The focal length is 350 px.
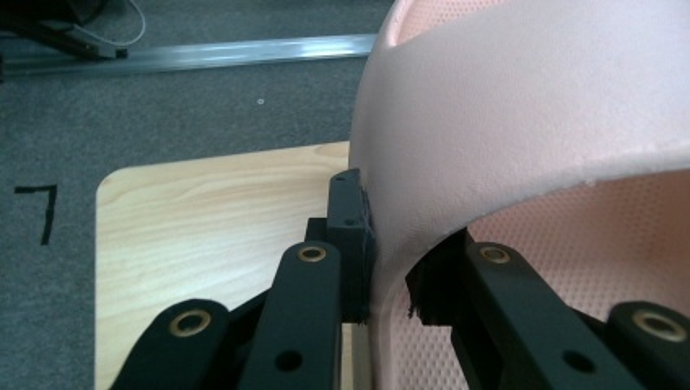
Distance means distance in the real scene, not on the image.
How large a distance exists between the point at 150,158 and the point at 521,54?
3.617 ft

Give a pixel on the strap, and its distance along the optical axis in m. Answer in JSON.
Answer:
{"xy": [521, 138], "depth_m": 0.066}

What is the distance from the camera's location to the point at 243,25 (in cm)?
118.9

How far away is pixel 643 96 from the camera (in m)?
0.061

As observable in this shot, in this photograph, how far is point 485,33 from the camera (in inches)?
3.06

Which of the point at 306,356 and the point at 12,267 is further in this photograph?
the point at 12,267

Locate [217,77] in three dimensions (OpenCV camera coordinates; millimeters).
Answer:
(-405, -374, 1114)

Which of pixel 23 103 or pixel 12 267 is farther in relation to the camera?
pixel 23 103

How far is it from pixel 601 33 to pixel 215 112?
1.122m

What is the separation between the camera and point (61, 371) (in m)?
0.816

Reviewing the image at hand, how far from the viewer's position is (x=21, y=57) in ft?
3.389

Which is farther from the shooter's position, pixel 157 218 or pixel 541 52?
pixel 157 218

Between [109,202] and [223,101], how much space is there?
0.838 meters

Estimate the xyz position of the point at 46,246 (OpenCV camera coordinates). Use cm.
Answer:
(-76.1, 13.0, 89.2)

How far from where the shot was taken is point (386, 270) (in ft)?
0.264

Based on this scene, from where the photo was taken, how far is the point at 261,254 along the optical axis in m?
0.327

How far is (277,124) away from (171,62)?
15.45 inches

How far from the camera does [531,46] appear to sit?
0.072 metres
